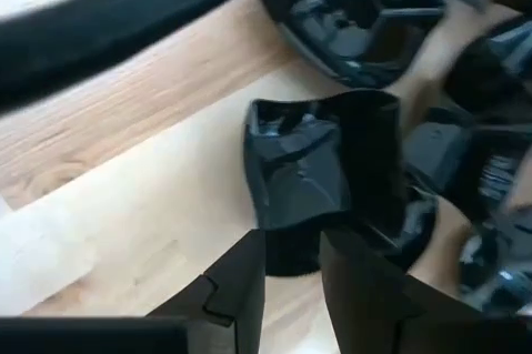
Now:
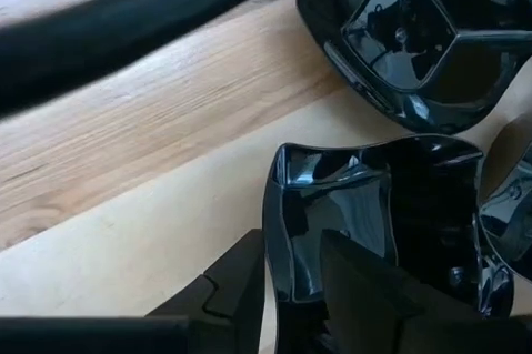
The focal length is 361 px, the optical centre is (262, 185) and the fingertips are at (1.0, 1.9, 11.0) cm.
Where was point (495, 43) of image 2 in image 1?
[409, 18]
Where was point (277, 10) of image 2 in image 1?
out of view
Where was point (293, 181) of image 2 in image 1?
[264, 134]
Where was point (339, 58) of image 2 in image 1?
[292, 34]
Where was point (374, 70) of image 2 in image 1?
[319, 42]
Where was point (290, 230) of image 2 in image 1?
[265, 176]
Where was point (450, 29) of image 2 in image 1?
[375, 8]
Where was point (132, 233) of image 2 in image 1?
[141, 180]
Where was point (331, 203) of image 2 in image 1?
[293, 147]
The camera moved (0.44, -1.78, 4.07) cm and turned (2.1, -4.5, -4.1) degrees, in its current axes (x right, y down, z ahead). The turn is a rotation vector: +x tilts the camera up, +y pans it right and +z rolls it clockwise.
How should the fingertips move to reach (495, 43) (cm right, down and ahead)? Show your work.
Same point in image 1: (409, 18)
Lens distortion: small
Corrected for the turn = (409, 18) rotated by (-2.1, 4.5, 4.1) degrees = (452, 40)
Disparity in x = 452 - 495 = -43 px
Pixels from centre = 452 - 262 = 190 px
Depth = (focal length × move right - pixels from centre × move ahead) / disparity = (361 × 0.44 - 190 × 4.07) / (-43) = (158.84 - 773.3) / (-43) = -614.46 / (-43) = 14.3 cm
Right of the camera ≈ 9.4 cm
Down from the camera ≈ -5.7 cm
Offset = (right, down, depth) - fingertips = (9.4, -5.7, 14.3) - (1.0, 1.9, 11.0) = (8.4, -7.6, 3.3) cm
Is that point where the fingertips would close? no
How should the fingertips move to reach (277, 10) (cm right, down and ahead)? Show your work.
Same point in image 1: out of view, so can't triangulate
Depth ≈ 14.0 cm
Right of the camera = (x - centre x) × depth / focal length = (277 - 262) × 14.0 / 361 = 0.6 cm
Down from the camera = (y - centre y) × depth / focal length = (10 - 185) × 14.0 / 361 = -6.8 cm
Offset = (right, down, depth) - fingertips = (0.6, -6.8, 14.0) - (1.0, 1.9, 11.0) = (-0.4, -8.7, 3.0) cm
Is that point where the fingertips would close? no
